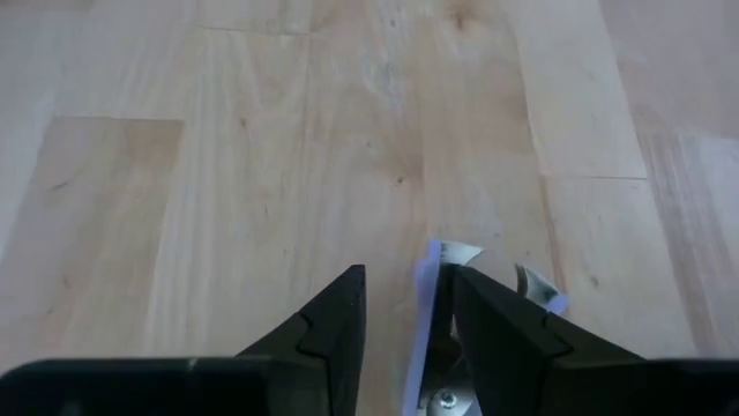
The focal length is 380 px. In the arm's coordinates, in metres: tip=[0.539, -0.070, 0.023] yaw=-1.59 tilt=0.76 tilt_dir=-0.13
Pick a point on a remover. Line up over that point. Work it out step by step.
Remover: at (430, 303)
Where the gripper would land: (397, 289)
Error right in the image ≈ 0.010 m
Error up in the image ≈ -0.005 m
Image right, in the arm's axes = (cos(yaw), sin(yaw)) = (cos(-1.59), sin(-1.59)) = (-0.019, -1.000)
Image up, in the arm's axes = (-sin(yaw), cos(yaw)) = (1.000, -0.019)
Move = error right · image right + error up · image up = 0.010 · (-0.019, -1.000) + (-0.005) · (1.000, -0.019) = (-0.005, -0.010) m
Target = tip + move = (0.539, -0.070) + (-0.005, -0.010) = (0.534, -0.080) m
Distance to move = √((-0.005)² + (-0.010)²) = 0.011 m
Lined up before the move (within 0.02 m)? 0.011 < 0.02, so yes
